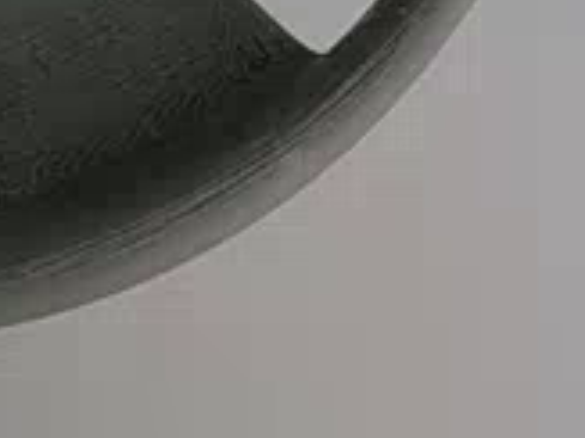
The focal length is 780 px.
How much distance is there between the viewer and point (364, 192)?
0.378m

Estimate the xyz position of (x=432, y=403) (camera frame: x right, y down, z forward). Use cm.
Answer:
(6.4, 8.6, 35.8)

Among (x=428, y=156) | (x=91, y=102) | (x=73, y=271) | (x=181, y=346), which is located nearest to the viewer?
(x=73, y=271)

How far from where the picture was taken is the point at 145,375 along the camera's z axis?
0.338 m

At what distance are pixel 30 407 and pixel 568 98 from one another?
301 mm

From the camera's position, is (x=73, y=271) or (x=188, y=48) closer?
(x=73, y=271)

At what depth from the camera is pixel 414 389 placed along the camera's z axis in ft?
1.175

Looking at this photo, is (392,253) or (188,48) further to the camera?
(392,253)

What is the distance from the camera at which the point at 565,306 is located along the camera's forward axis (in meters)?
0.382

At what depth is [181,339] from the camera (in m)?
0.345

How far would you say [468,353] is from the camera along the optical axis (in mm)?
367

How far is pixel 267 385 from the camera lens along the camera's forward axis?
34.7 centimetres

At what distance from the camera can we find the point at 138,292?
0.347 meters

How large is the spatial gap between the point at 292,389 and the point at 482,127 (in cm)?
16.0

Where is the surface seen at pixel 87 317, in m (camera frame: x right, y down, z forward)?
(-0.092, 0.045, 0.340)

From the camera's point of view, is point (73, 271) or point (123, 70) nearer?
point (73, 271)

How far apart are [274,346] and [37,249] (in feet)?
0.782

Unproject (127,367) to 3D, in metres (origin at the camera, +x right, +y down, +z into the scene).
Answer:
(-0.074, 0.067, 0.337)

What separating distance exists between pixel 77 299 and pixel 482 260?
0.283 metres

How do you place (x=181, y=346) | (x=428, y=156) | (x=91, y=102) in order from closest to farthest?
(x=91, y=102) → (x=181, y=346) → (x=428, y=156)

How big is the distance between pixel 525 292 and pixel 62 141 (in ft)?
0.940

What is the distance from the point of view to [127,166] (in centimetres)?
14.0

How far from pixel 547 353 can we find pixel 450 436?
62 mm
